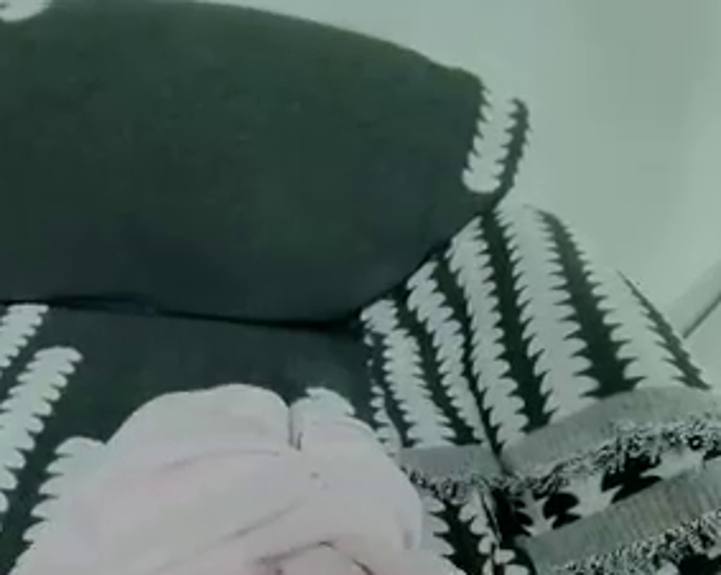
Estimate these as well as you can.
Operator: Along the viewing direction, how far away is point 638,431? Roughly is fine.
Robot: Around 20 cm.
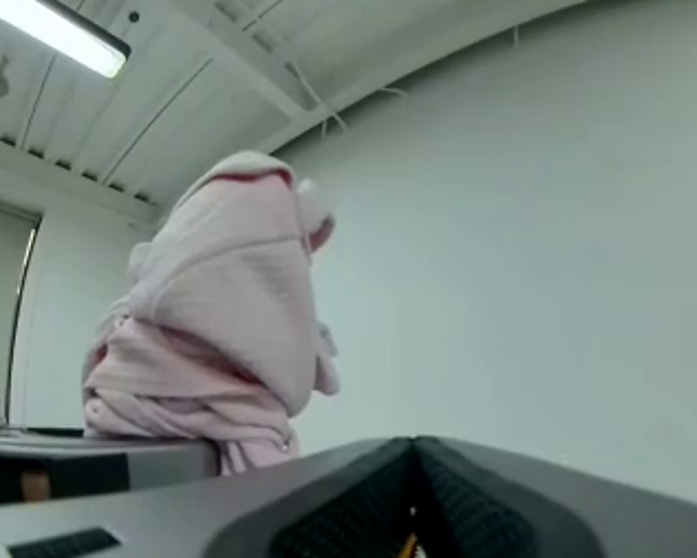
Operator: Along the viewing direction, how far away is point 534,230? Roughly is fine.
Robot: Around 100 cm.
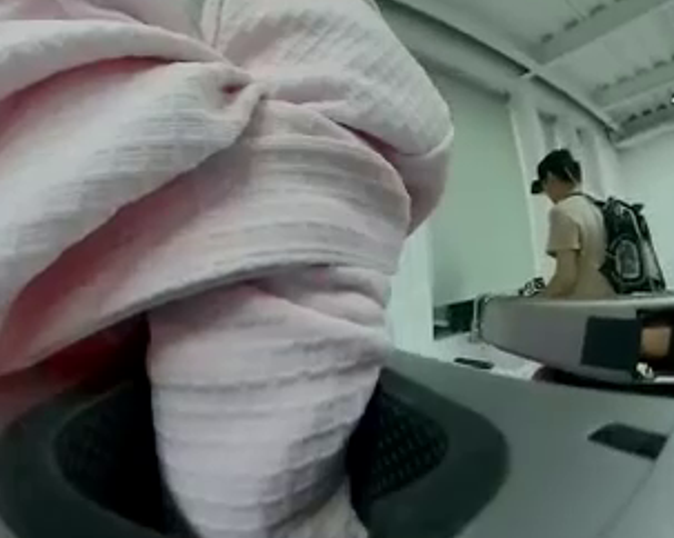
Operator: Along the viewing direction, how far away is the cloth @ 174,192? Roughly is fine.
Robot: Around 6 cm.
